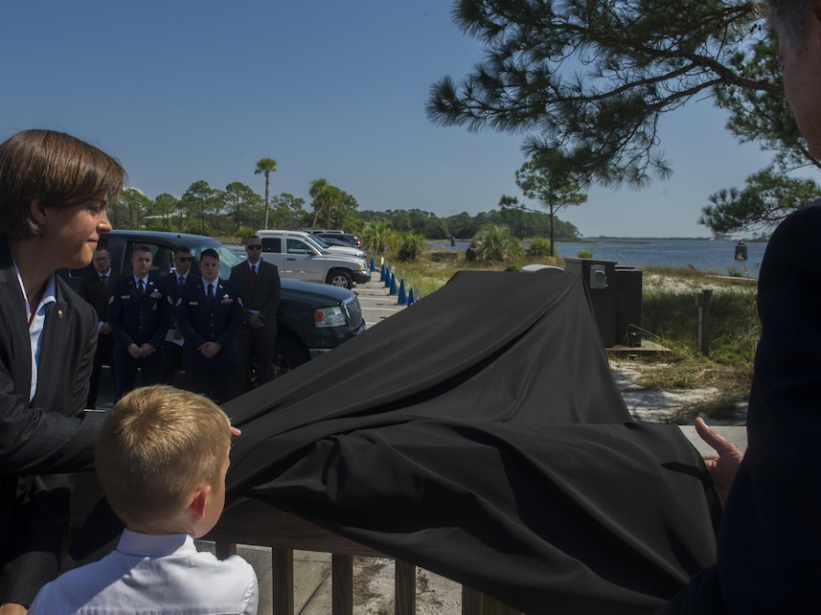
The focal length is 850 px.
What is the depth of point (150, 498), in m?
1.37
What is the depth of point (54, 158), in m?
1.54
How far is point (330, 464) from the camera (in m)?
1.54
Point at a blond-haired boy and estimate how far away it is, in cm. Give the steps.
Location: (160, 512)
Edges: (146, 611), (179, 390)
Size in pixels = √((179 - 146)² + (611 - 390)²) = 223 px
True size ≈ 36.4 cm
Distance from the camera = focal length · true size / size in pixels = 850 · 36.4 / 223 = 138.7 cm
